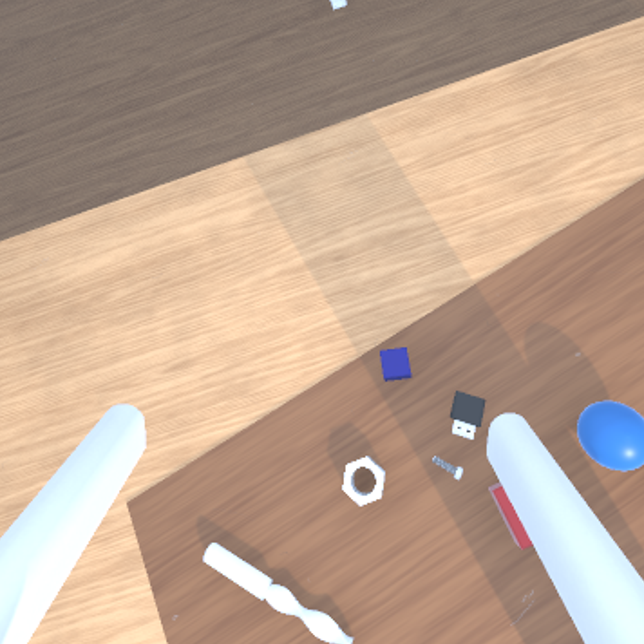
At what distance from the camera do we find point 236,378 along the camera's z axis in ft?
1.19

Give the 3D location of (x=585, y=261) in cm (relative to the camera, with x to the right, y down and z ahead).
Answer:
(20.2, -4.8, 32.8)

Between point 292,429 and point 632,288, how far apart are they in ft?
0.89

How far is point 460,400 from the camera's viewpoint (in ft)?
1.04

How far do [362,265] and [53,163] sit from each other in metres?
1.42

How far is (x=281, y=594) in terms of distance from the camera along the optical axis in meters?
0.31

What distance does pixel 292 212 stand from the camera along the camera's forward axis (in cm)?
38.9

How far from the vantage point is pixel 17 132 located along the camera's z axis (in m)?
1.43

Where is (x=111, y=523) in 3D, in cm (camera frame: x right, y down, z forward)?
(-15.3, 14.3, 35.4)

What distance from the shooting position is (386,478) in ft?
1.06

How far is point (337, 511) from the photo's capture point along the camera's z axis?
0.32 m

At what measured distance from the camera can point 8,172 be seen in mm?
1388
